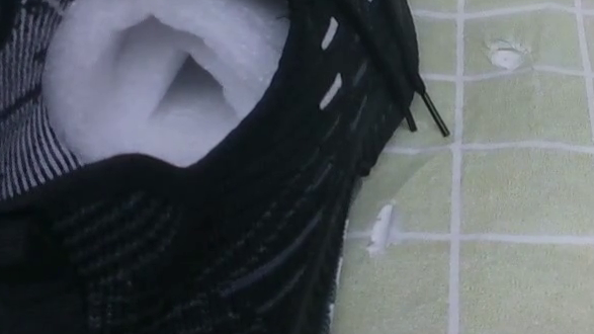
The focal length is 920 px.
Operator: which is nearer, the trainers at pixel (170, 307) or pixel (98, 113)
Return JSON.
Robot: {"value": "trainers at pixel (170, 307)"}
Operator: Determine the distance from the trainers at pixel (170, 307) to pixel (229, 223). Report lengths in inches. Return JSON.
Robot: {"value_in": 0.9}
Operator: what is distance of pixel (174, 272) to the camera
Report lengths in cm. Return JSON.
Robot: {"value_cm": 20.0}
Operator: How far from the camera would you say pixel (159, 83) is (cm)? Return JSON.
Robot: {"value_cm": 29.0}
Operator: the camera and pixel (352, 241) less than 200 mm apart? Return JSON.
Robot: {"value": false}
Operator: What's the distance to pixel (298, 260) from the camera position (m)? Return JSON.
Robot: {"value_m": 0.241}
